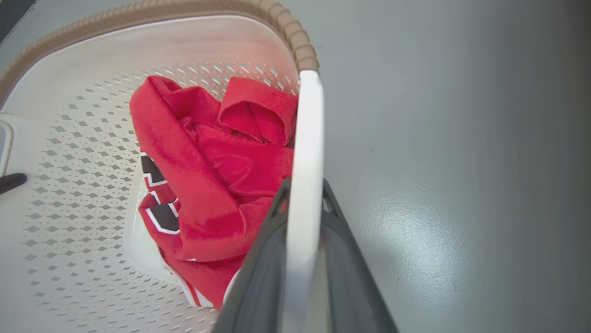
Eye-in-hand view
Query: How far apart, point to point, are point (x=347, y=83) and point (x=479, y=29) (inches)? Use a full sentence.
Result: From point (x=347, y=83) to point (x=479, y=29) it is 5.3 in.
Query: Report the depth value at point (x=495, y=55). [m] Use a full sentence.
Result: The distance between the lens and point (x=495, y=55) is 0.207 m.
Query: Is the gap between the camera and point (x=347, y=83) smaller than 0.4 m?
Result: Yep.
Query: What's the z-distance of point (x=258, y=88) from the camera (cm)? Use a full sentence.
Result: Point (x=258, y=88) appears at a camera distance of 15.9 cm.
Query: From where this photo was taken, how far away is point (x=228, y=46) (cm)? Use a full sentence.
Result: Point (x=228, y=46) sits 15.5 cm from the camera.
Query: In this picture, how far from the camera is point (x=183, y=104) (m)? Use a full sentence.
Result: The z-distance from the camera to point (x=183, y=104) is 0.169 m.
